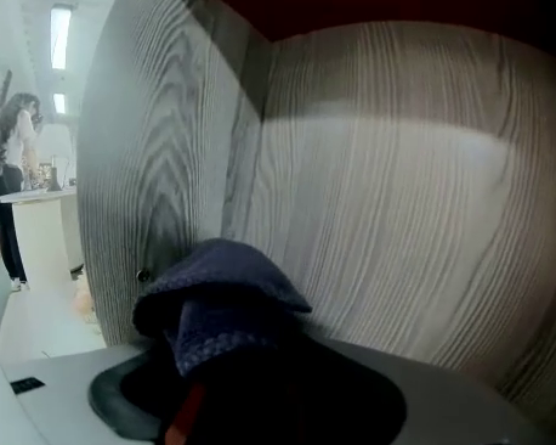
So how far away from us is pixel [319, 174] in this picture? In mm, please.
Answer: about 132 mm
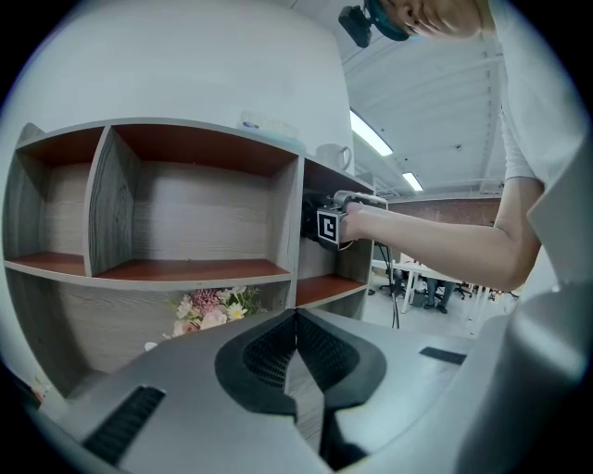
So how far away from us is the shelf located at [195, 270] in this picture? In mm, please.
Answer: about 189 mm
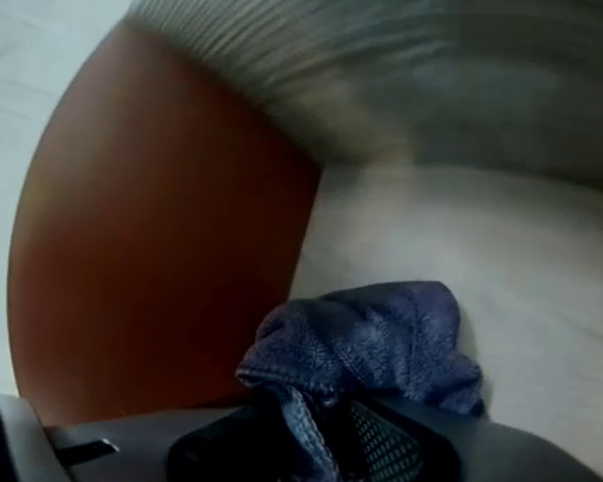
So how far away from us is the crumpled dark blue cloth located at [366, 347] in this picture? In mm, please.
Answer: about 82 mm
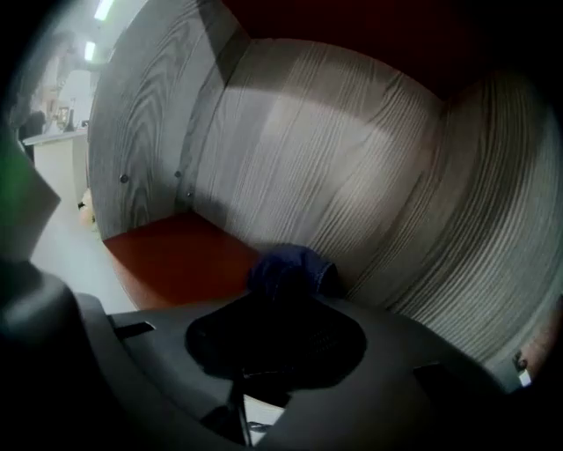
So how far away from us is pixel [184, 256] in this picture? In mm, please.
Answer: about 125 mm
